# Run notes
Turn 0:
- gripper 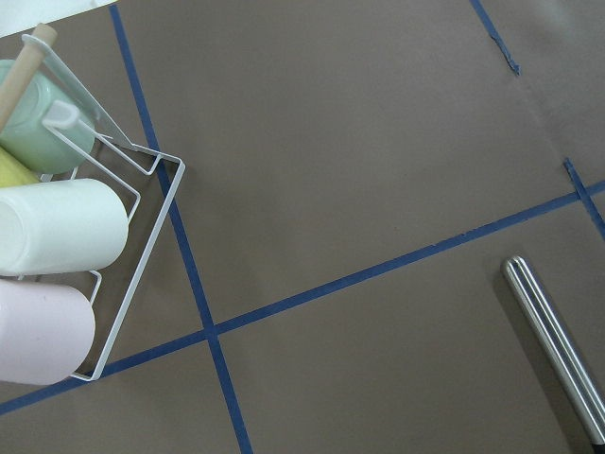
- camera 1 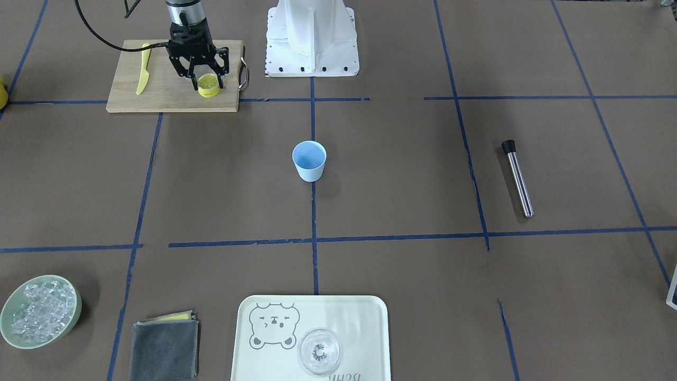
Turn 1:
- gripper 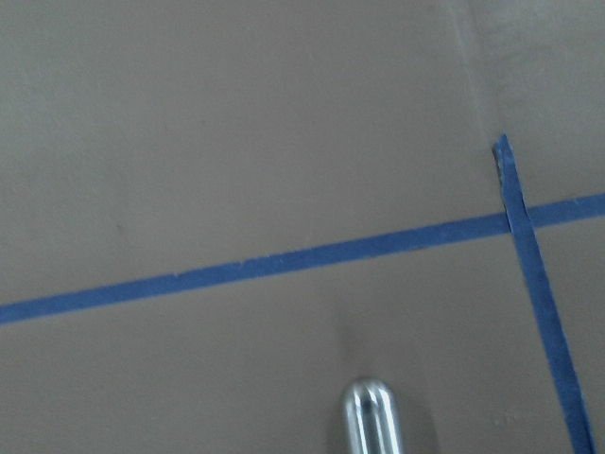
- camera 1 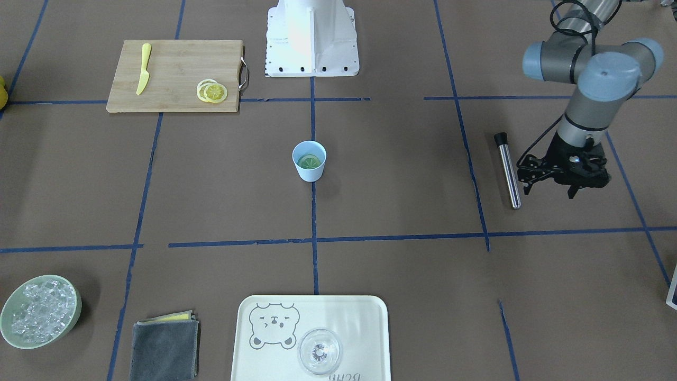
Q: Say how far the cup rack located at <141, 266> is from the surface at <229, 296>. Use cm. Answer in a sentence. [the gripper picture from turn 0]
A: I'd say 9.2 centimeters.
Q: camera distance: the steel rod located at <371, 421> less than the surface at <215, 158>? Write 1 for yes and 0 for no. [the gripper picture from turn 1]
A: 1
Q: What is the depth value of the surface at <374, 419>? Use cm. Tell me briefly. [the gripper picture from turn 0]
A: Roughly 39.7 centimeters from the viewpoint.
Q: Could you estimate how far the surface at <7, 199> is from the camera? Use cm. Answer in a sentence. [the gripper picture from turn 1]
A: Its depth is about 24.7 centimeters.
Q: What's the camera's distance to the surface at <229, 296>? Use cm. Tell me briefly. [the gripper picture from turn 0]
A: Somewhere near 42.6 centimeters.
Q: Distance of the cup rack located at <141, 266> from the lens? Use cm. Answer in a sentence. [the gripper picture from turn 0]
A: It's about 43.1 centimeters away.
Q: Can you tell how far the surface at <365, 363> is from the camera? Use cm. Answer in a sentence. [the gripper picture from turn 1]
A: The depth is 20.0 centimeters.
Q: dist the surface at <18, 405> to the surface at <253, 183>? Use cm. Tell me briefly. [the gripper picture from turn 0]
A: Around 30.2 centimeters, point to point.
